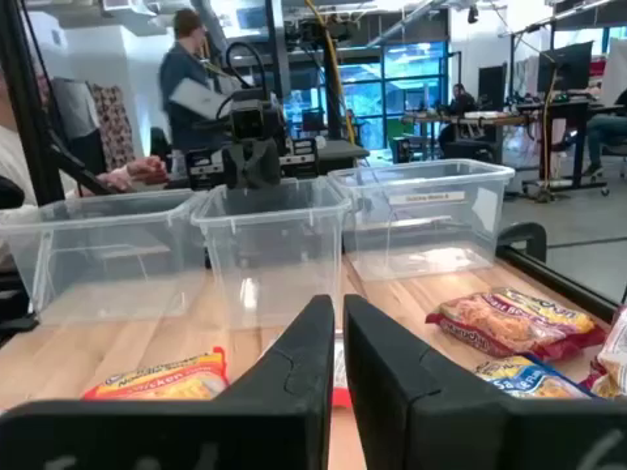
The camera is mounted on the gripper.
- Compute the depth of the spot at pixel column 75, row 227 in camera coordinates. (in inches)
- The spot at pixel column 75, row 227 has a depth from the camera of 20.1 inches.
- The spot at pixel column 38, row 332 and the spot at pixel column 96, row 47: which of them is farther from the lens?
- Of the spot at pixel column 38, row 332 and the spot at pixel column 96, row 47, the one sitting further away is the spot at pixel column 96, row 47.
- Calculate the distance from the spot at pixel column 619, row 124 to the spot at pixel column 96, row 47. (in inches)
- The actual distance between the spot at pixel column 619, row 124 and the spot at pixel column 96, row 47 is close to 229.8 inches.
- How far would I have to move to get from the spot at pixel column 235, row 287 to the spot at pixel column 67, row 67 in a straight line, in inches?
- The distance from the spot at pixel column 235, row 287 to the spot at pixel column 67, row 67 is 227.1 inches.
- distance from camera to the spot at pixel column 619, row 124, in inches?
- The camera's distance to the spot at pixel column 619, row 124 comes out to 163.9 inches.
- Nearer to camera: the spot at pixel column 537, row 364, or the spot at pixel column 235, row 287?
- From the camera's viewpoint, the closer of the spot at pixel column 537, row 364 and the spot at pixel column 235, row 287 is the spot at pixel column 537, row 364.
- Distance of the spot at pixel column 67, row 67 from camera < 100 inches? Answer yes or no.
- No.
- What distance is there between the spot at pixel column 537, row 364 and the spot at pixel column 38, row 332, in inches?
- Between the spot at pixel column 537, row 364 and the spot at pixel column 38, row 332, the distance is 23.1 inches.
